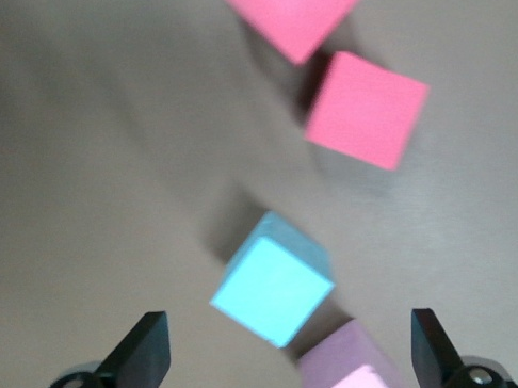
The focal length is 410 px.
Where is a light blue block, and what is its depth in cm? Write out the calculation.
Pixel: (273, 286)
Edges: (243, 326), (309, 237)
Span in pixels = √((309 − 243)² + (326 − 237)²) = 111 px
True span ≈ 8.0 cm
Distance from the camera = focal length × true span / span in pixels = 410 × 8.0 / 111 = 29.5 cm
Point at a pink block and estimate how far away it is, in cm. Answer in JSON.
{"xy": [352, 382], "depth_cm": 29.2}
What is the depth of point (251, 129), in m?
0.32
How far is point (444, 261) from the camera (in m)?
0.34
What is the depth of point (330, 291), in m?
0.34
